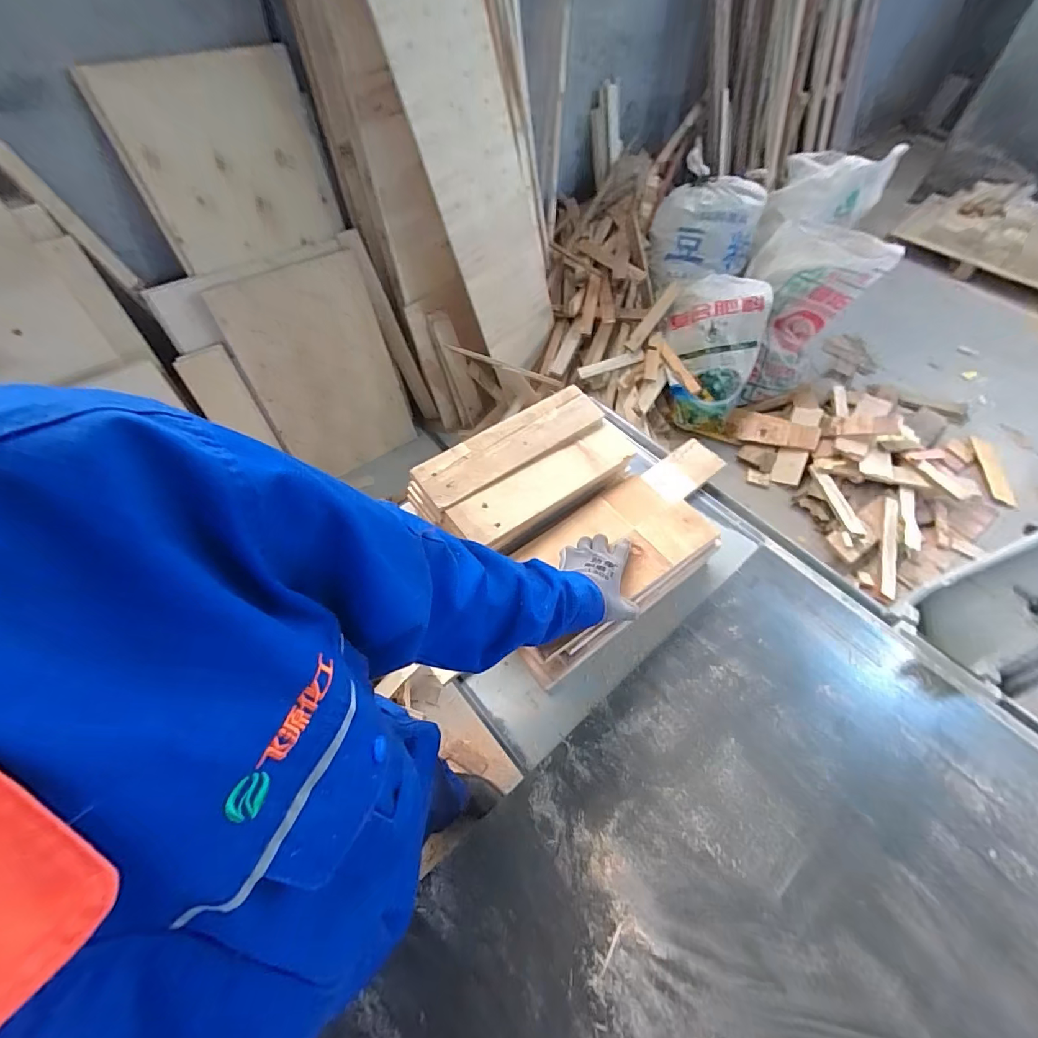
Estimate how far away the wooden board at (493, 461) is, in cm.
78.6
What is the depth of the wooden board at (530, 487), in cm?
77.1
